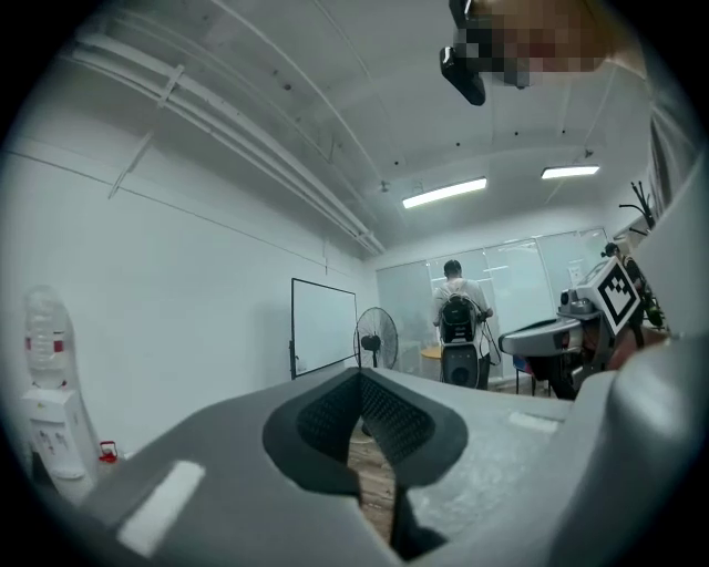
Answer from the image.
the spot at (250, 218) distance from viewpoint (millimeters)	1470
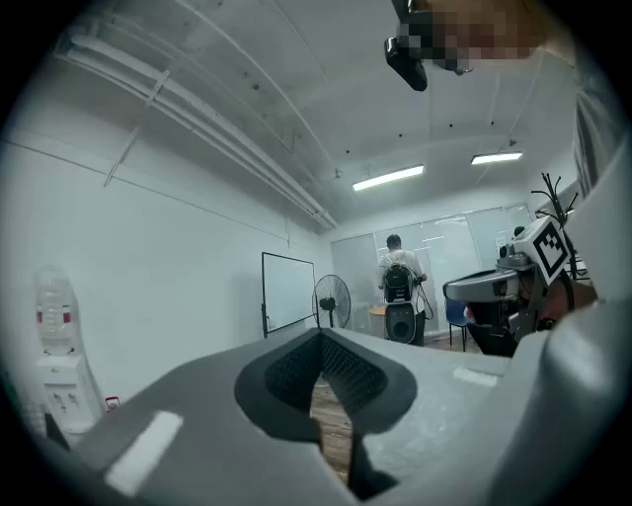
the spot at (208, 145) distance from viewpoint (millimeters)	1375
